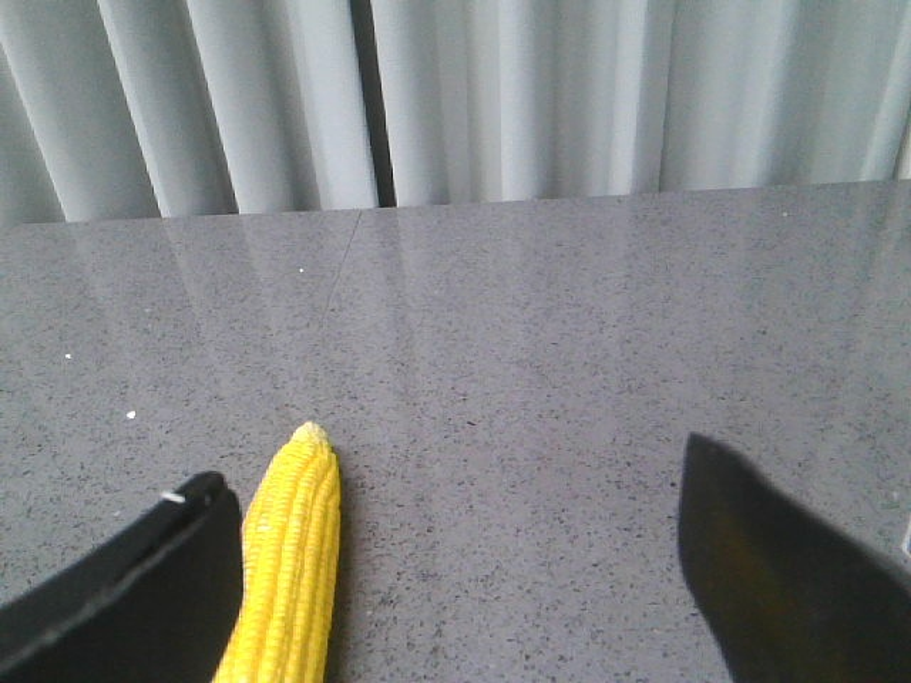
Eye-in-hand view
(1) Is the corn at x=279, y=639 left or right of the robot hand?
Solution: Should be left.
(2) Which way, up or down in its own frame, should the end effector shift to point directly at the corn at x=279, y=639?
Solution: Go down.
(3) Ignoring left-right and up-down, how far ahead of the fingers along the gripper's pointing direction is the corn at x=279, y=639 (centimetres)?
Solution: Approx. 11.8 cm.
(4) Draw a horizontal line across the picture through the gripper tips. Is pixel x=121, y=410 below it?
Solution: No.
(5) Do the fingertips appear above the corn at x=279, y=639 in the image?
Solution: Yes.
